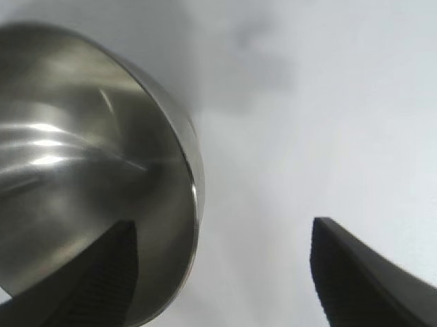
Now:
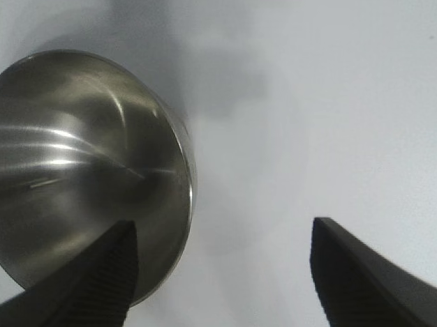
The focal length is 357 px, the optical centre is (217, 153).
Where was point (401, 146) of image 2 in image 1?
out of view
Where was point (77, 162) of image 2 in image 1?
[68, 158]
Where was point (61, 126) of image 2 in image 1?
[44, 120]
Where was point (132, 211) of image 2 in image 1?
[136, 208]
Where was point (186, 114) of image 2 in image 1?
[186, 95]
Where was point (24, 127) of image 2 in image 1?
[2, 125]
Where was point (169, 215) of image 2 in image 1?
[176, 211]
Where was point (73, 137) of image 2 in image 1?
[60, 130]
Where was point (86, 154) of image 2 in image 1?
[77, 149]
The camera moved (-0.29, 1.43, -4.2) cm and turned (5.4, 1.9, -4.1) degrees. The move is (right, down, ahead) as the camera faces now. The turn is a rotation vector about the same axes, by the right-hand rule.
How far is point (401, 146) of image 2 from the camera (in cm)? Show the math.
Match in image 1: out of view, so can't triangulate
Estimated depth ≈ 30.0 cm
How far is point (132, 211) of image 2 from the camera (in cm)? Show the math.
Match in image 1: (136, 208)
Lens distortion: small
With the camera's turn undone = (136, 208) rotated by (-5.4, -1.9, 4.1) degrees = (117, 237)
Parallax in y = 237 - 211 = 26 px
Pixels from centre = 237 - 153 = 84 px
Depth = (focal length · move down - pixels from centre · move ahead) / parallax = (357 · 1.43 - 84 · (-4.2)) / 26 = (510.51 - (-352.8)) / 26 = 863.31 / 26 = 33.2 cm
